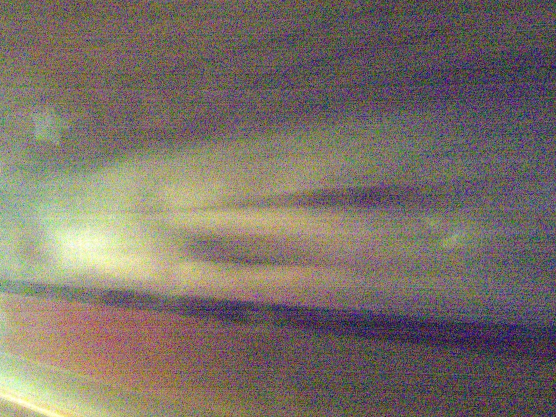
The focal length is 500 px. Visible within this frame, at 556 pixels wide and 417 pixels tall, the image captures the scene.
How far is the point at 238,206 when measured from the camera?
3.92 metres

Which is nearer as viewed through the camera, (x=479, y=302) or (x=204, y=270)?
(x=479, y=302)

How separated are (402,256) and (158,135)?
2295mm

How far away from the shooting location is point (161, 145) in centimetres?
432

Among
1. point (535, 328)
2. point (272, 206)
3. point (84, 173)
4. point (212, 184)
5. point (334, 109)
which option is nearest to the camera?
point (535, 328)

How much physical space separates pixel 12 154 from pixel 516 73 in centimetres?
3681

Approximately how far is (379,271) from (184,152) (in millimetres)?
1855

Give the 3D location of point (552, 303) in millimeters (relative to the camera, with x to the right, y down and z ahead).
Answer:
(1421, 494, 2887)

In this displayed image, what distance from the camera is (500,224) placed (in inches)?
118

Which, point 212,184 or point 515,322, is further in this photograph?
point 212,184

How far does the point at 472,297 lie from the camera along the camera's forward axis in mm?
3056

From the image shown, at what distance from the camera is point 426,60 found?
3.16m

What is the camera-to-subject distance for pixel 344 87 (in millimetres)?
3408

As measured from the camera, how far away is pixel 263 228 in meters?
3.77

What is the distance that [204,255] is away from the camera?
407 centimetres

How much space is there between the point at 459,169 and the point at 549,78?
23.6 inches

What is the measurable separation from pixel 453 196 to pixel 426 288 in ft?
1.84

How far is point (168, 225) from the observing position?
4.29 metres

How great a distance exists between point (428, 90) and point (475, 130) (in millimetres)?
352

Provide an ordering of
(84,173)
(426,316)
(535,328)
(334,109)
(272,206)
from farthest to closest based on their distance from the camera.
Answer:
(84,173) > (272,206) > (334,109) > (426,316) > (535,328)

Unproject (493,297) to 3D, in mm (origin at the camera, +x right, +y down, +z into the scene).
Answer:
(1182, 491, 3009)

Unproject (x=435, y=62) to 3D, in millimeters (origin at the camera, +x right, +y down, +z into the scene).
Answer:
(896, -826, 3148)

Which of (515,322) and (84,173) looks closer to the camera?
(515,322)
